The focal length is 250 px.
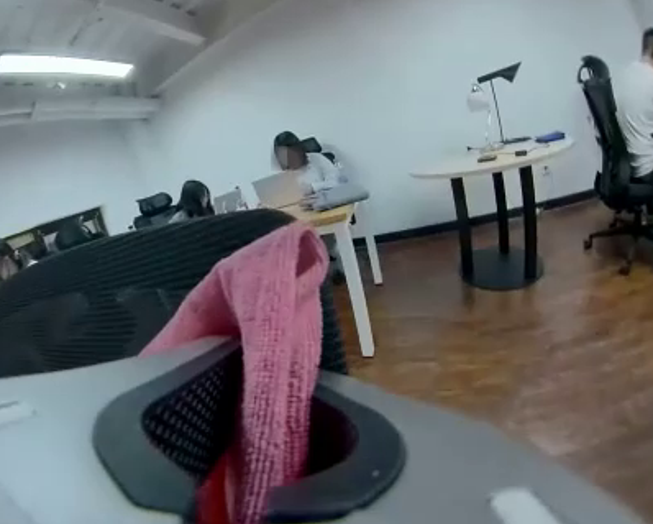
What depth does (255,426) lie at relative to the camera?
8.7 centimetres

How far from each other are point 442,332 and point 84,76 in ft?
12.906

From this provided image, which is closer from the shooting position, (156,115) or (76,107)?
(76,107)

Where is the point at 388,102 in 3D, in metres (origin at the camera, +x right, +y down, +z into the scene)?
(0.577, -1.286, 1.848)

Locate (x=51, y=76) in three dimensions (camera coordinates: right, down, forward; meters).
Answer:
(-2.684, -1.814, 1.043)

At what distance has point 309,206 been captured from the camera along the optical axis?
1189 mm

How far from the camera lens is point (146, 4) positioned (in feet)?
3.237

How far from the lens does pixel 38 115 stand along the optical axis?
1009 millimetres

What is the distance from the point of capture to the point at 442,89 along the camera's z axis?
5.613 ft

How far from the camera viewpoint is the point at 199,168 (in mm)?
2522

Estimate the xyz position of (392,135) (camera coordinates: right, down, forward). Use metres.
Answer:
(0.609, -1.042, 1.980)

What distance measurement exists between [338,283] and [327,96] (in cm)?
160.3

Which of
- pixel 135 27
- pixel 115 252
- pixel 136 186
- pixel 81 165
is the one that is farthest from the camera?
pixel 136 186

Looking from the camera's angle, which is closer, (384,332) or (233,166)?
(384,332)

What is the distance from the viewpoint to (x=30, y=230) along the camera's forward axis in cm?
144.3

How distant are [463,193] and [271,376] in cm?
161.0

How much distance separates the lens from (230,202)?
1.406 meters

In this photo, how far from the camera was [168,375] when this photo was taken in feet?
0.245

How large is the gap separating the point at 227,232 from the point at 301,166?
1.611m

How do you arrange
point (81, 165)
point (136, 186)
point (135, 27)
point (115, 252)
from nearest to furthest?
point (115, 252)
point (135, 27)
point (81, 165)
point (136, 186)

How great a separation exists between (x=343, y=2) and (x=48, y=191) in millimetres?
3638

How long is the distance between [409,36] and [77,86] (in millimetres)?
3444

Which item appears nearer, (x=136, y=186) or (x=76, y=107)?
(x=76, y=107)
